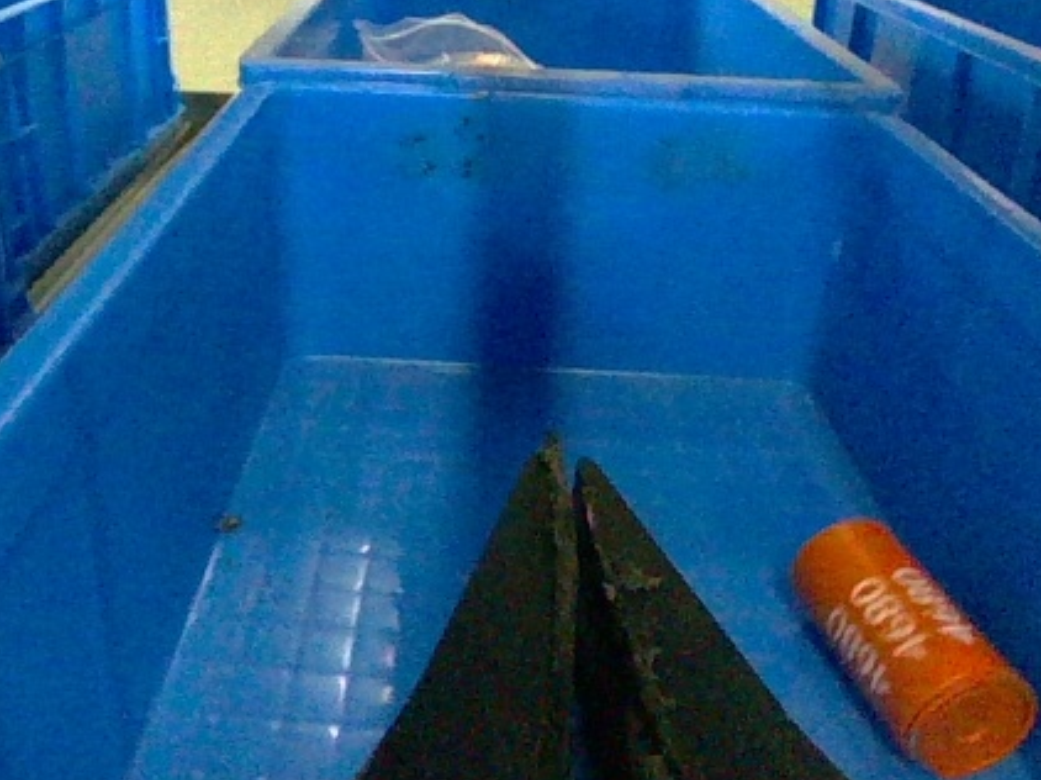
The true width of the orange cap is 4cm.
The orange cap sits 30cm from the camera.
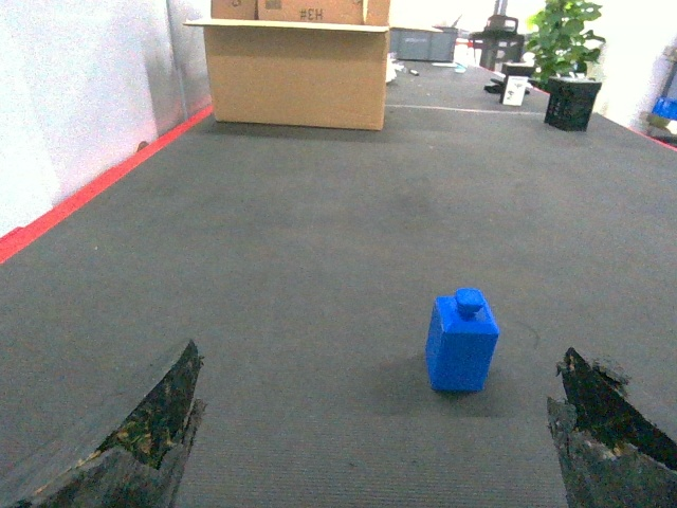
The true width of the blue container at (463, 330) is 5cm.
The blue container at (463, 330) sits 33cm from the camera.
